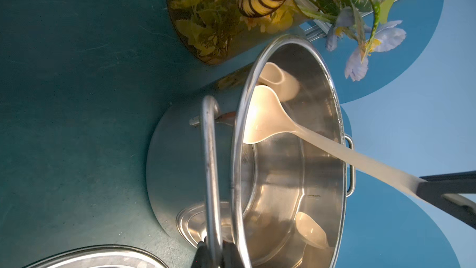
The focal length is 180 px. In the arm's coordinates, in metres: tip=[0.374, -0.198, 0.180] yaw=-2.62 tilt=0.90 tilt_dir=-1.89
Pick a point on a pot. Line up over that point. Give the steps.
Pot: pixel (279, 178)
Where the gripper would land: (220, 239)
Error right in the picture: about 0.248 m
Error up in the picture: about 0.000 m
Picture right, in the arm's axes = (cos(yaw), sin(yaw)) = (cos(-2.62), sin(-2.62)) = (-0.867, -0.498)
Picture up, in the arm's axes = (-sin(yaw), cos(yaw)) = (0.498, -0.867)
Move = error right * picture right + error up * picture up = 0.248 * (-0.867, -0.498) + 0.000 * (0.498, -0.867) = (-0.215, -0.124) m
Goal = tip + move = (0.374, -0.198) + (-0.215, -0.124) = (0.159, -0.322) m
Length of the move = sqrt((-0.215)^2 + (-0.124)^2) = 0.248 m
Lined up before moving (within 0.02 m)? 0.248 >= 0.02, so no
